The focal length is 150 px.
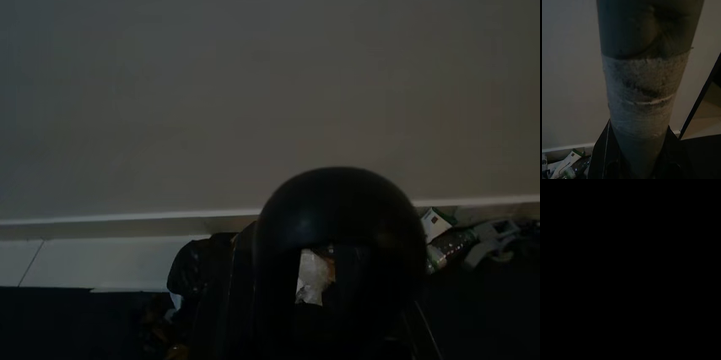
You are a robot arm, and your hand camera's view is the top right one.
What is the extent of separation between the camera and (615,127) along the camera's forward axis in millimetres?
65

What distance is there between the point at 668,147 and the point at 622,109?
28mm

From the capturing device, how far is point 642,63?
0.06 m

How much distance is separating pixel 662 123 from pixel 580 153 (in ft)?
2.65

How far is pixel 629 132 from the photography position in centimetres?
6.1

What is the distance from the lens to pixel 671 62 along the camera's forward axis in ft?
0.19

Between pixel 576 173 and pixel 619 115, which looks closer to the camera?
pixel 619 115

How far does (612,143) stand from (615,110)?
1.7 cm

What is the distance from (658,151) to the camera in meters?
0.07

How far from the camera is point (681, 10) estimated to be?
53 mm

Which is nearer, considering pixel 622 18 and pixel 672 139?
pixel 622 18

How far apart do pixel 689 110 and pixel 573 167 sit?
66.4 centimetres

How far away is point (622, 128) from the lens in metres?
0.06

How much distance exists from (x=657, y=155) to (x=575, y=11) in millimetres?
456

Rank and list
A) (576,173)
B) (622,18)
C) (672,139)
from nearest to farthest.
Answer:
(622,18) < (672,139) < (576,173)

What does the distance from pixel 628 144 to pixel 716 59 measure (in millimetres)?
737

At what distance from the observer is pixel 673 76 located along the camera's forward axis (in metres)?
0.06

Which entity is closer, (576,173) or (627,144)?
(627,144)

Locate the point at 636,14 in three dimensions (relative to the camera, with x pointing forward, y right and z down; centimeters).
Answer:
(5.1, 0.2, -2.6)

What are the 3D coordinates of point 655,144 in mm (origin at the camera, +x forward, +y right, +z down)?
(65, 10, 23)

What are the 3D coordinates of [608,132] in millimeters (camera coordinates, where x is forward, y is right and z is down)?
(73, -11, 21)

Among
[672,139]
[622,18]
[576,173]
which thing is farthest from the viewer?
[576,173]

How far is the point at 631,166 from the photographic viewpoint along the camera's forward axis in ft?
0.22
